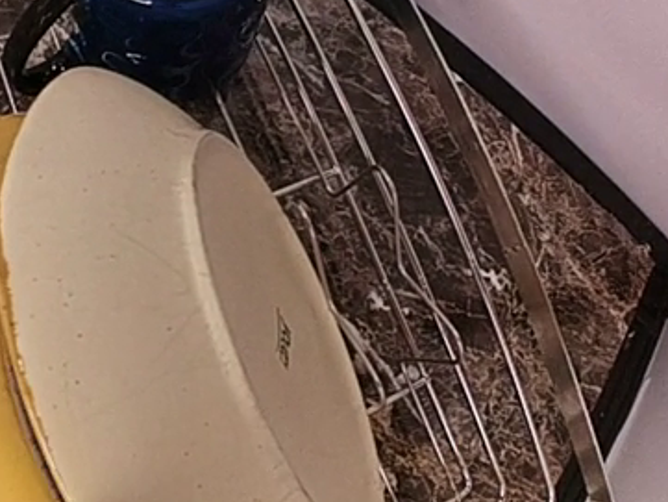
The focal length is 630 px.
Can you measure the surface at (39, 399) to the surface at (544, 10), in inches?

The surface at (39, 399) and the surface at (544, 10) sit about 13.1 inches from each other.

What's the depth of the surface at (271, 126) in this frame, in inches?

Looking through the camera, the surface at (271, 126) is about 12.5 inches away.

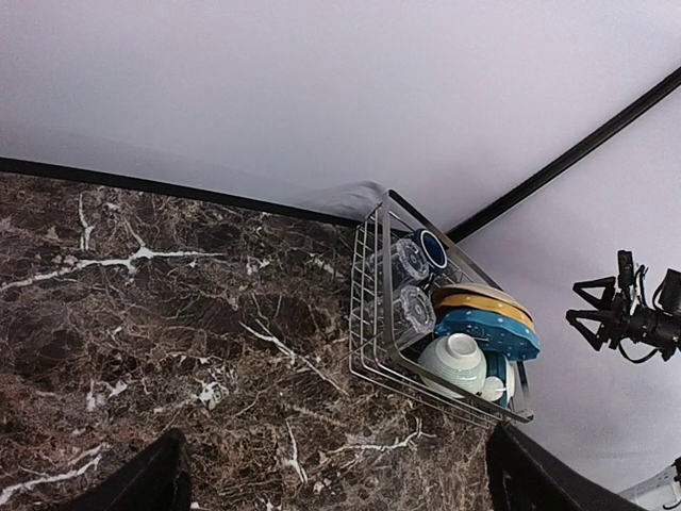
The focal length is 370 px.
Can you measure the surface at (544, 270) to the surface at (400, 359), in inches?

The surface at (544, 270) and the surface at (400, 359) sit about 24.7 inches from each other.

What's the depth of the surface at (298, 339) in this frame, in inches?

Looking through the camera, the surface at (298, 339) is about 17.6 inches away.

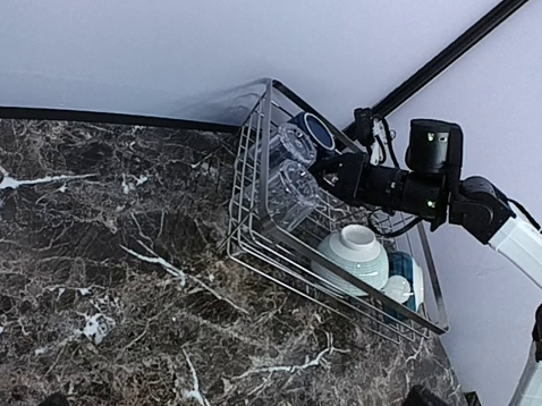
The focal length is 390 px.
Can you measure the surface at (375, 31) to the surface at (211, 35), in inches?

The surface at (375, 31) and the surface at (211, 35) sit about 12.5 inches from each other.

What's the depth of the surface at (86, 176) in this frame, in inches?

Looking through the camera, the surface at (86, 176) is about 15.3 inches away.

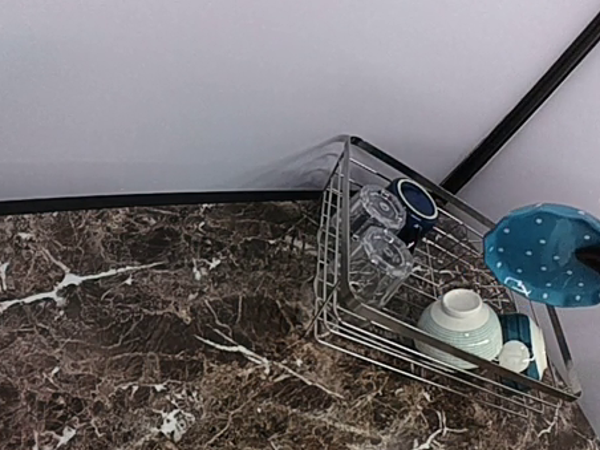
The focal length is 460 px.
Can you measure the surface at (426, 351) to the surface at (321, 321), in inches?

The surface at (426, 351) and the surface at (321, 321) sit about 5.1 inches from each other.

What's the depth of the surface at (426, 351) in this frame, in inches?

Looking through the camera, the surface at (426, 351) is about 20.0 inches away.

